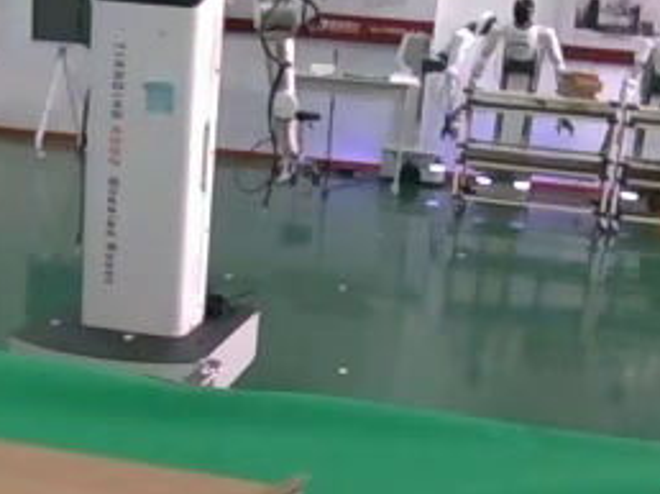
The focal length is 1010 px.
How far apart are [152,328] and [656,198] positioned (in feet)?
13.706

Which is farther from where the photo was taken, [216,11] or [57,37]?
[57,37]

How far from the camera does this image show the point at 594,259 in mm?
5182

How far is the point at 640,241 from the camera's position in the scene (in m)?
5.668

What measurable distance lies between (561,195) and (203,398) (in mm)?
5686

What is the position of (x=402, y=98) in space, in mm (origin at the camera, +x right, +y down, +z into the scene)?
(466, -938, 6562)

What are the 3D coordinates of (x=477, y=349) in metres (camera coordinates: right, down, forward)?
(0.533, 0.376, 3.635)

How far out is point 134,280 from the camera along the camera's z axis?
262.4 centimetres

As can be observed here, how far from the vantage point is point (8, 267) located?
4.246m

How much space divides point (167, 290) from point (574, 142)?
4.092 m

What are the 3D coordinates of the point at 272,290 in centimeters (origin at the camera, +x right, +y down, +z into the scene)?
(-24.0, 18.7, 418.2)

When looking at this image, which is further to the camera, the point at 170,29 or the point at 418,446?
the point at 170,29

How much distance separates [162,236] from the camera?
2597 millimetres

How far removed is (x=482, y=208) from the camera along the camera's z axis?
20.066 feet

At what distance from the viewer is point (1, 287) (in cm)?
394.4

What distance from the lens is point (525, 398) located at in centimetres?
317.2

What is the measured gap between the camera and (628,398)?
3.256 metres

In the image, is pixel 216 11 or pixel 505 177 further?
pixel 505 177

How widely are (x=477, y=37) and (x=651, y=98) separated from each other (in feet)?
3.565

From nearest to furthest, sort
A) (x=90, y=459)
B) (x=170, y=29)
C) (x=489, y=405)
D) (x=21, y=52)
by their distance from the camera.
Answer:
(x=90, y=459) < (x=170, y=29) < (x=489, y=405) < (x=21, y=52)

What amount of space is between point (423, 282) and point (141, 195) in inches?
83.07

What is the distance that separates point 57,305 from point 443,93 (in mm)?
3328

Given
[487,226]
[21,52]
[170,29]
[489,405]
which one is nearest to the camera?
[170,29]
